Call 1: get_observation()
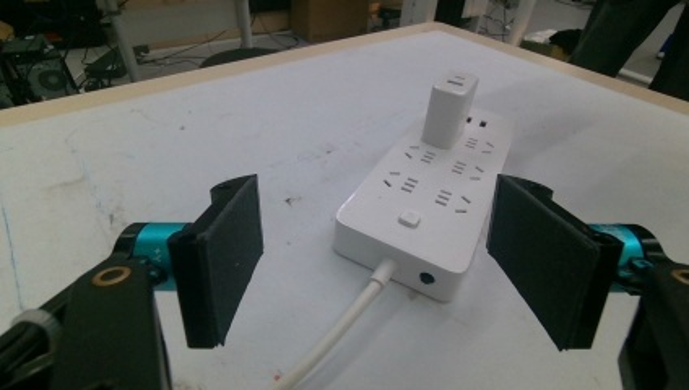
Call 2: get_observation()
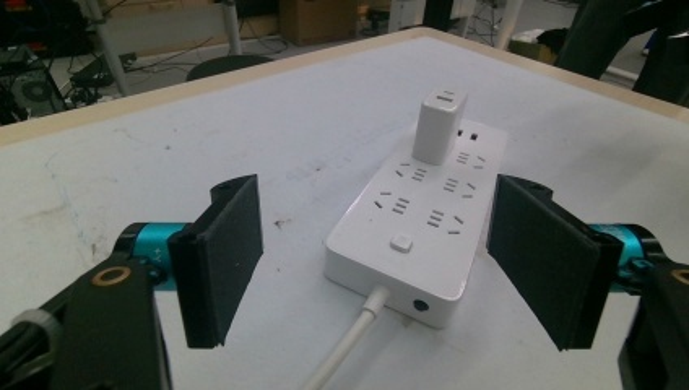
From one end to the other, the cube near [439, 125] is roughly 0.060 m.
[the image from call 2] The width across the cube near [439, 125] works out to 0.033 m.
